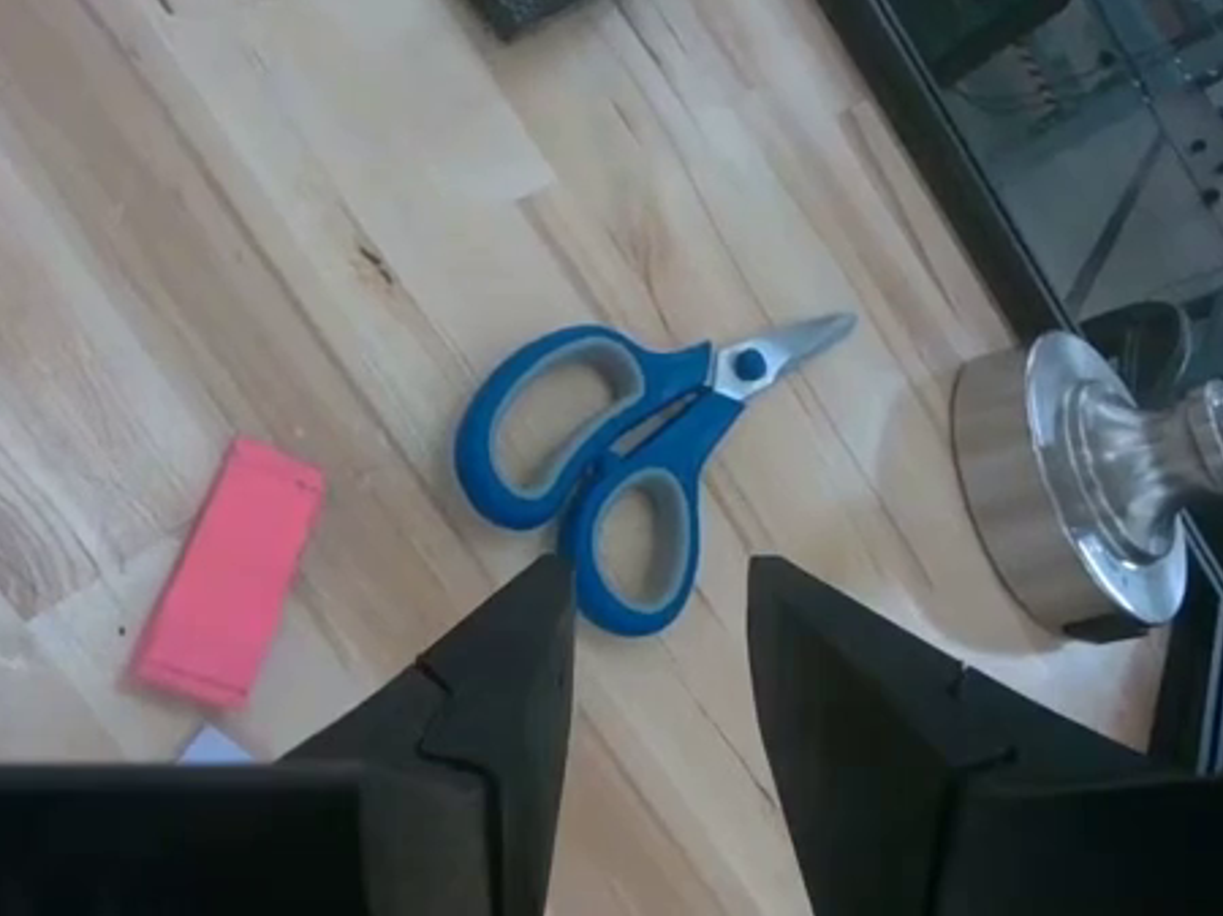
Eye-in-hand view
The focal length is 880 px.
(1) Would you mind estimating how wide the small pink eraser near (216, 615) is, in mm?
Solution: About 20 mm.
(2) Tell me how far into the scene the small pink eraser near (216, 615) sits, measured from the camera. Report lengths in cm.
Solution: About 15.6 cm.
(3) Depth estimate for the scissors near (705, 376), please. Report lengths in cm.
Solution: About 25.7 cm.
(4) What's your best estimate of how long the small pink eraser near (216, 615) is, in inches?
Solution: About 1.8 in.
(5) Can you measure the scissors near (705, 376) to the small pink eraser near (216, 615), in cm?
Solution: About 15.1 cm.
